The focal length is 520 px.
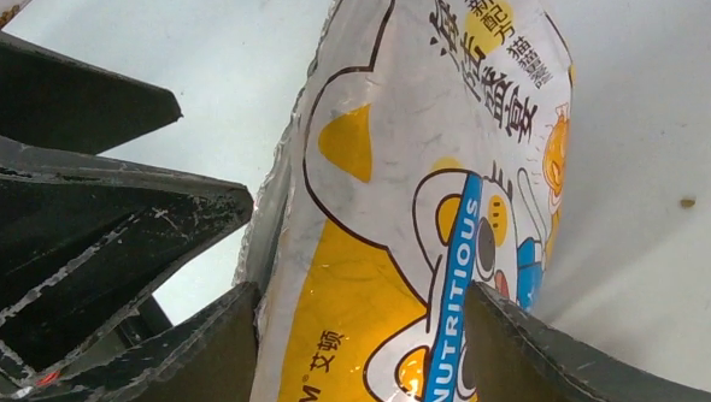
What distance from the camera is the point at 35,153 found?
13.3 centimetres

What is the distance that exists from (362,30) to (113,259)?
103mm

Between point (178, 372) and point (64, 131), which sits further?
point (64, 131)

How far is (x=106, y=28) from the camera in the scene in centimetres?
49.6

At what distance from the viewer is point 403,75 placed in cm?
17.6

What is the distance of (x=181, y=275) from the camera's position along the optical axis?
449 millimetres

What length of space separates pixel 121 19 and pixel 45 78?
0.324m

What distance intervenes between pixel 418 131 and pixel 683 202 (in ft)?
0.979

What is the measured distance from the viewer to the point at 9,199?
12.7 centimetres

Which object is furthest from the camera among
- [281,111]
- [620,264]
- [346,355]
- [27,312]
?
[281,111]

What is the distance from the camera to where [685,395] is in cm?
6.8

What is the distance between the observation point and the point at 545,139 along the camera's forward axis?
27.0 cm

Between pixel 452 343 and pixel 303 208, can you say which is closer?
pixel 303 208

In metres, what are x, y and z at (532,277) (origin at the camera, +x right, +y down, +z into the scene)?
(0.087, 0.038, 0.251)

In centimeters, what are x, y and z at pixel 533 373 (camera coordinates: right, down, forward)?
(3.1, 3.0, 8.7)

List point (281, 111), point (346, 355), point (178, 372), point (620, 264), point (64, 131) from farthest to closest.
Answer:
point (281, 111) → point (620, 264) → point (64, 131) → point (346, 355) → point (178, 372)

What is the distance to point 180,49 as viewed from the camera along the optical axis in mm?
477

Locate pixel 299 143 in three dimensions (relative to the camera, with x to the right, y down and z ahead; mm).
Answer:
(-17, -17, 157)

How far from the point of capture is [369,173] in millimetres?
168

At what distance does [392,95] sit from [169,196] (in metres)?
0.077

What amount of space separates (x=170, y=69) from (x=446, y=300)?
38.4 centimetres

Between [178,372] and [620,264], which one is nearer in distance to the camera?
[178,372]

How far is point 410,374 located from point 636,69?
1.094 feet
